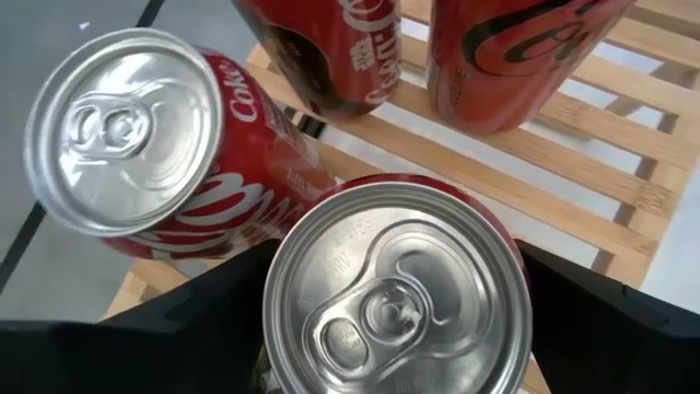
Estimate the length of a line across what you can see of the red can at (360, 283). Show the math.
True size ≈ 5.3 cm
Endpoints: (265, 283), (529, 283)
Apparent size = 529 - 265 = 264 px
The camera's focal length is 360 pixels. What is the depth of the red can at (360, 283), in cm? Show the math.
Distance from the camera = focal length · true size / apparent size = 360 · 5.3 / 264 = 7.2 cm
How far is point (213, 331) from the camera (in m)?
0.069
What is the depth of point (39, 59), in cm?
159.2
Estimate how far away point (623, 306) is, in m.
0.066
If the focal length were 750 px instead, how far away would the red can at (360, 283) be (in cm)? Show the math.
Distance from the camera = focal length · true size / apparent size = 750 · 5.3 / 264 = 15.1 cm
